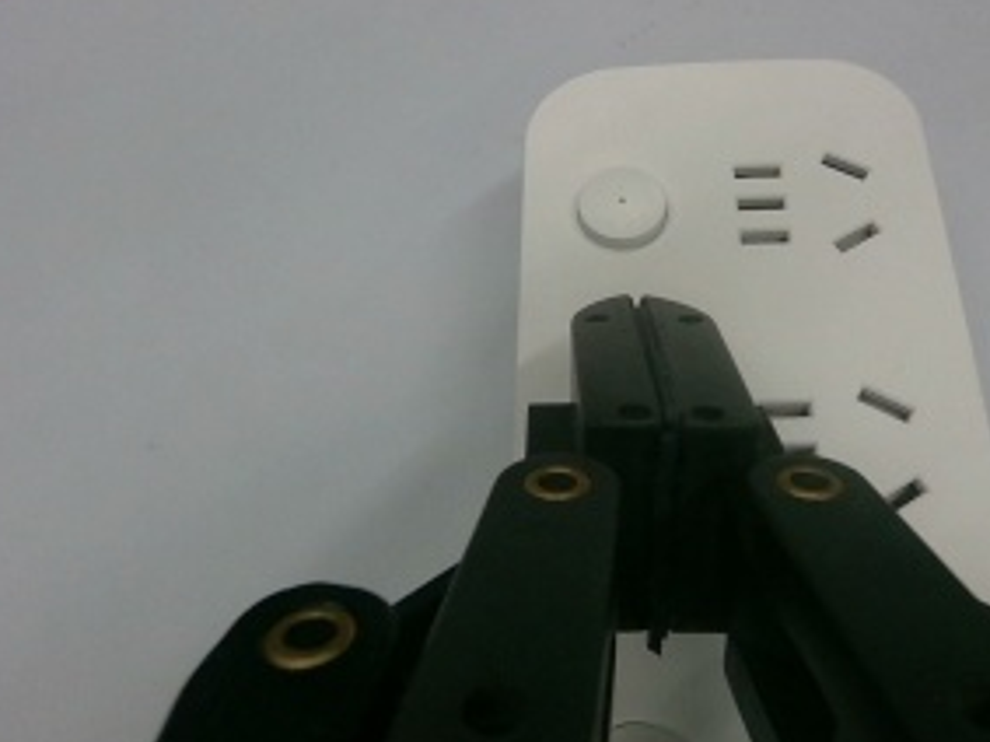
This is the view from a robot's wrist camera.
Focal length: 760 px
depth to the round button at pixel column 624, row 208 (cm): 12.6
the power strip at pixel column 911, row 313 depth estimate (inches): 4.6
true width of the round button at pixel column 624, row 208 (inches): 0.6
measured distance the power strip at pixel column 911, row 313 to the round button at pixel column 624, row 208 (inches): 1.9
